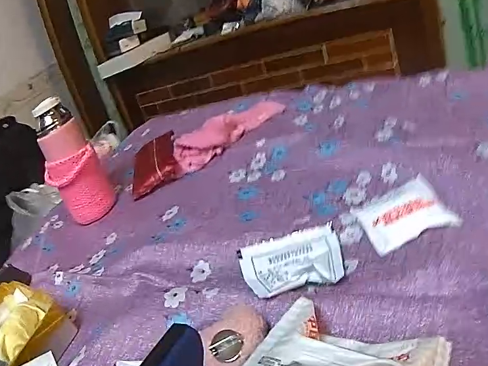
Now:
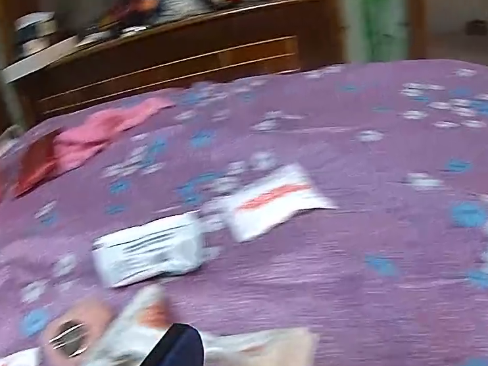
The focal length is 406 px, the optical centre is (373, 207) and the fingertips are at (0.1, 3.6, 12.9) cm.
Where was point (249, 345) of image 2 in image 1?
[399, 353]
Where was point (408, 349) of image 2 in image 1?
out of view
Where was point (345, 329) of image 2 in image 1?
[477, 338]
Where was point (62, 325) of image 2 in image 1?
[218, 333]
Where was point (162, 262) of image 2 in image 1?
[306, 273]
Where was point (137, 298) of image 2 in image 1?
[291, 309]
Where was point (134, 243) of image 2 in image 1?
[277, 253]
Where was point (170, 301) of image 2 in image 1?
[319, 311]
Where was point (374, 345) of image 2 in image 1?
out of view
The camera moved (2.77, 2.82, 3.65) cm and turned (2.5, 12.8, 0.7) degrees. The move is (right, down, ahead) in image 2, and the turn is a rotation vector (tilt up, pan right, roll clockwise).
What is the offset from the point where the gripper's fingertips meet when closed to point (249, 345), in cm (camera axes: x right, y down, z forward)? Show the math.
Match in image 1: (399, 353)
Lens distortion: too large to triangulate
Depth by eye: about 19.3 cm
Right of the camera: about -6.4 cm
Down from the camera: about 7.1 cm
Offset = (right, down, depth) - fingertips = (-6.4, 7.1, 19.3) - (0.1, 3.6, 12.9) = (-6.5, 3.5, 6.4) cm
Would the fingertips close on that exact spot? no
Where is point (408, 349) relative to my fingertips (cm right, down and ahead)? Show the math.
Match in image 1: out of view, so can't triangulate
Depth by eye: about 19.7 cm
Right of the camera: about 1.8 cm
Down from the camera: about 7.2 cm
Offset = (right, down, depth) - fingertips = (1.8, 7.2, 19.7) - (0.1, 3.6, 12.9) = (1.7, 3.6, 6.8) cm
Would the fingertips close on that exact spot? no
